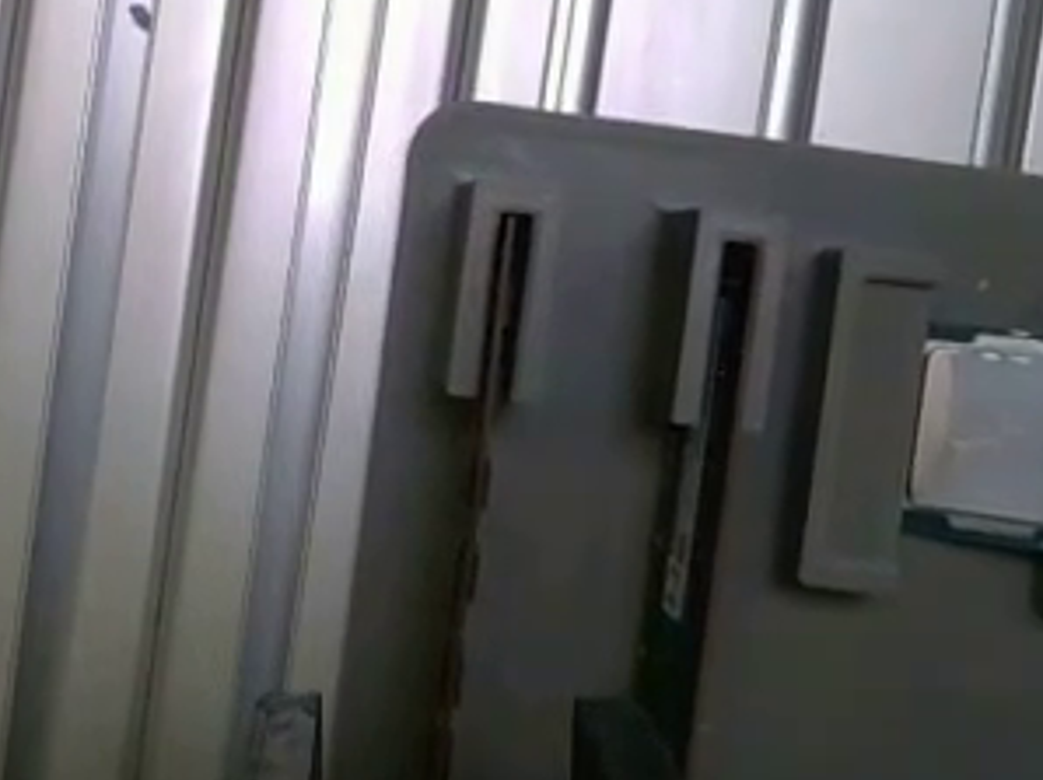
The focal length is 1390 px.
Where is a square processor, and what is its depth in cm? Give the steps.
Location: (1023, 417)
Opposite edges: (1005, 544), (1032, 336)
Span in pixels = √((1032 - 1005)² + (544 - 336)²) = 210 px
Physical span ≈ 3.6 cm
Distance = focal length × physical span / span in pixels = 1390 × 3.6 / 210 = 23.8 cm
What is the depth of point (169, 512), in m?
0.245
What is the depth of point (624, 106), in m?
0.244
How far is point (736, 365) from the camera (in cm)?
22.6
